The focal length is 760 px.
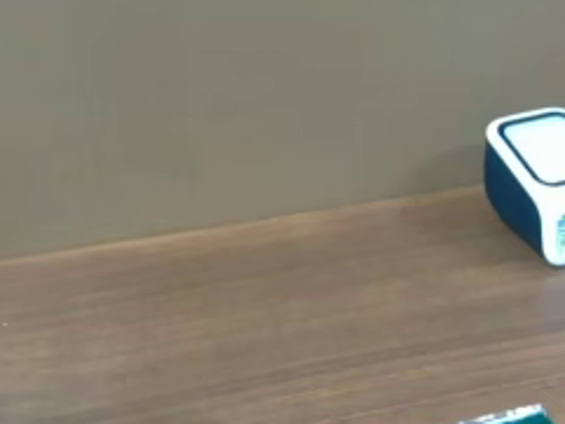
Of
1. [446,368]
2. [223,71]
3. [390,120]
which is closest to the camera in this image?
[446,368]

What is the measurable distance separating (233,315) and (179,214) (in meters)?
0.160

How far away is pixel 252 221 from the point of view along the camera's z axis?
762 millimetres

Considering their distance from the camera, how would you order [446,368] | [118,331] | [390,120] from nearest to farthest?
[446,368], [118,331], [390,120]

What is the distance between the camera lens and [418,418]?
51.4cm

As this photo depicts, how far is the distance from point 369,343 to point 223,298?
0.134 m

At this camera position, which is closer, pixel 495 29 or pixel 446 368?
pixel 446 368

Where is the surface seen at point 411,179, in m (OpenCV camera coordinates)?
(0.125, -0.033, 0.769)

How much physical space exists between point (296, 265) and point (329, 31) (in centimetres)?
21.1

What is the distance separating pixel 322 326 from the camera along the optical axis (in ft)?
1.990

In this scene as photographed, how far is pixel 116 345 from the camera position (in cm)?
60.8

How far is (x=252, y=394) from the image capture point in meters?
0.546

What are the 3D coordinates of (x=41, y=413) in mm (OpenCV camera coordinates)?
(-178, 148, 546)

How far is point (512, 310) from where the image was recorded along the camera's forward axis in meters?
0.605

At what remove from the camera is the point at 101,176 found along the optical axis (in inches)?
28.28

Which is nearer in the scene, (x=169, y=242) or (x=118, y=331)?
(x=118, y=331)

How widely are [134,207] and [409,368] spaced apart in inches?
12.60

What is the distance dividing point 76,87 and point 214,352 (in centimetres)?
27.1

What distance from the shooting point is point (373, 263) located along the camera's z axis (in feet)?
2.216

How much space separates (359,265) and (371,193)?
0.119 meters

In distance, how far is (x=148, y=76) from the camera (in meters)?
0.676

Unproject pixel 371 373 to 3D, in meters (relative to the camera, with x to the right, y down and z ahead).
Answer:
(0.061, 0.115, 0.554)
